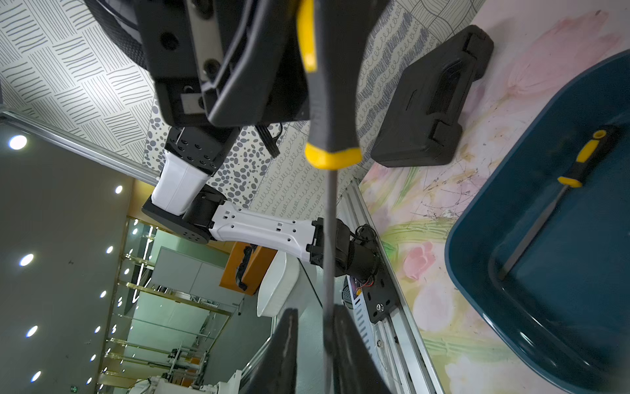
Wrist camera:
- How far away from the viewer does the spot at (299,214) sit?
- 780 millimeters
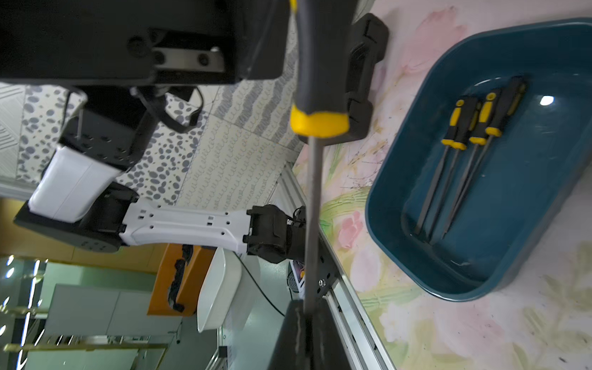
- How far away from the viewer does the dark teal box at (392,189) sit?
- 324 millimeters
